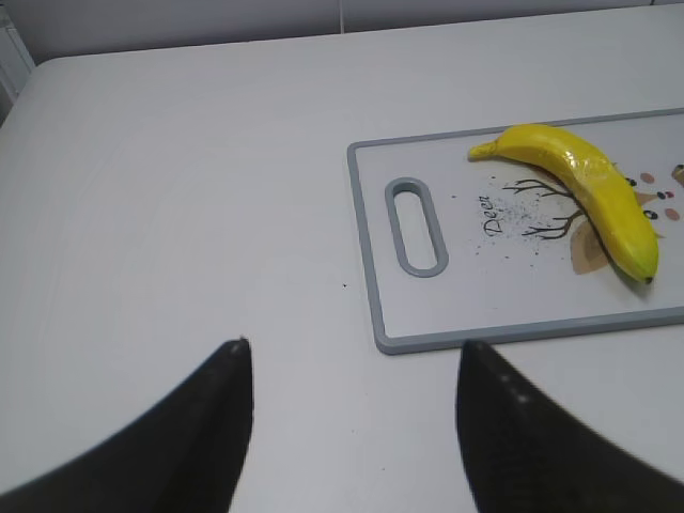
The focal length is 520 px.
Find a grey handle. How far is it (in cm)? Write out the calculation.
Pixel: (398, 186)
Opposite edges: (392, 233), (438, 221)
Apparent size = sqrt((438 - 392)^2 + (233 - 221)^2) = 48 px
True size ≈ 4.1 cm
Depth = focal length * true size / apparent size = 520 * 4.1 / 48 = 44.4 cm
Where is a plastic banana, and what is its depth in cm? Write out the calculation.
Pixel: (552, 149)
Opposite edges: (503, 131), (656, 244)
Apparent size = sqrt((656 - 503)^2 + (244 - 131)^2) = 190 px
True size ≈ 16.3 cm
Depth = focal length * true size / apparent size = 520 * 16.3 / 190 = 44.6 cm
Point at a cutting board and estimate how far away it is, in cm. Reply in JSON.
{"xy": [521, 269], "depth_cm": 41.3}
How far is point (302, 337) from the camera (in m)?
0.39
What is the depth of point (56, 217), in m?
0.48
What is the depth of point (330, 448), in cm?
33.7
